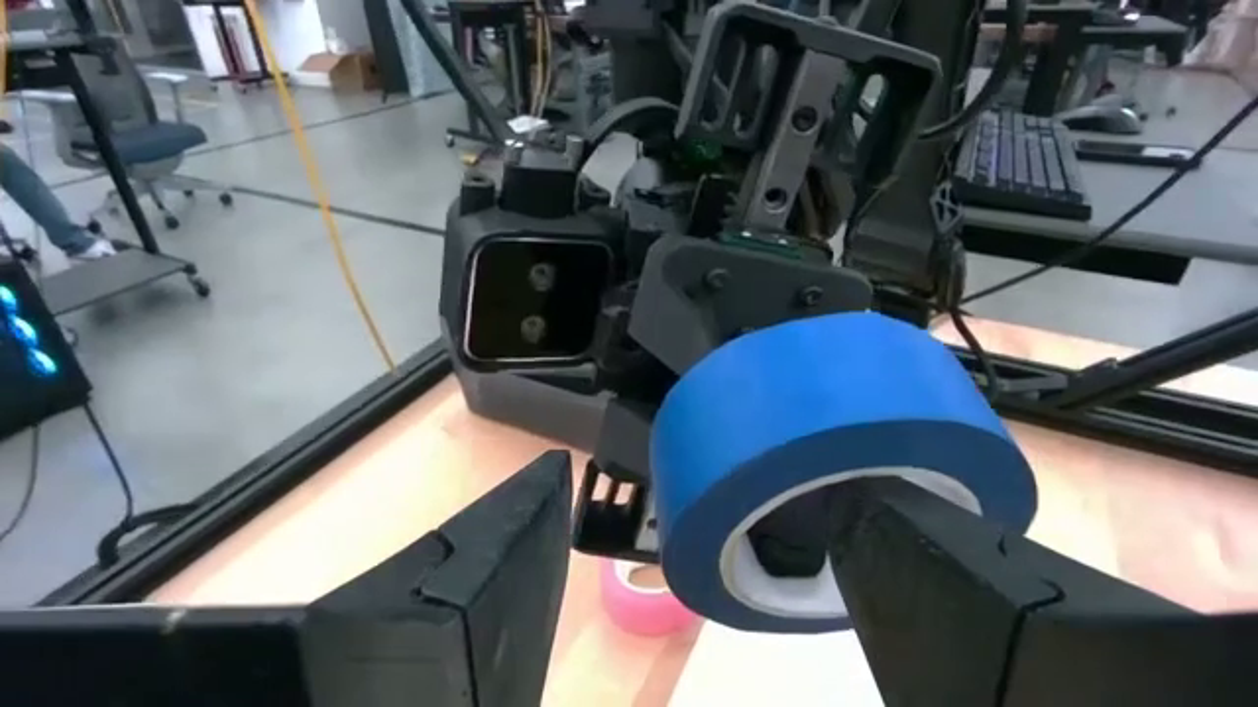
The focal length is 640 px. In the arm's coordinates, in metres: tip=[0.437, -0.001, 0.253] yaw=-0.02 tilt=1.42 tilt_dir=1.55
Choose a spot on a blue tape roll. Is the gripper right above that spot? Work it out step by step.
Blue tape roll: at (832, 399)
Where the gripper would land: (692, 471)
Gap right in the image ≈ 0.018 m
Gap up in the image ≈ -0.010 m, ignoring height (the point only appears above the landing spot because of the viewpoint)
Image right, in the arm's axes = (cos(yaw), sin(yaw)) = (cos(-0.02), sin(-0.02)) = (1.000, -0.020)
Image up, in the arm's axes = (-sin(yaw), cos(yaw)) = (0.020, 1.000)
Move = gap right * image right + gap up * image up = 0.018 * (1.000, -0.020) + (-0.010) * (0.020, 1.000) = (0.018, -0.010) m
Goal = tip + move = (0.437, -0.001) + (0.018, -0.010) = (0.455, -0.011) m
Distance to move = sqrt(0.018^2 + (-0.010)^2) = 0.021 m
Lined up (within 0.02 m)? 0.021 >= 0.02, so no
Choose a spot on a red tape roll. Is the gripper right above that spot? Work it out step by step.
Red tape roll: at (649, 611)
Where the gripper would land: (692, 471)
Gap right in the image ≈ 0.002 m
Gap up in the image ≈ 0.159 m, ignoring height (the point only appears below the landing spot because of the viewpoint)
Image right, in the arm's axes = (cos(yaw), sin(yaw)) = (cos(-0.02), sin(-0.02)) = (1.000, -0.020)
Image up, in the arm's axes = (-sin(yaw), cos(yaw)) = (0.020, 1.000)
Move = gap right * image right + gap up * image up = 0.002 * (1.000, -0.020) + 0.159 * (0.020, 1.000) = (0.005, 0.159) m
Goal = tip + move = (0.437, -0.001) + (0.005, 0.159) = (0.442, 0.158) m
Distance to move = sqrt(0.005^2 + 0.159^2) = 0.159 m
Lined up (within 0.02 m)? 0.159 >= 0.02, so no
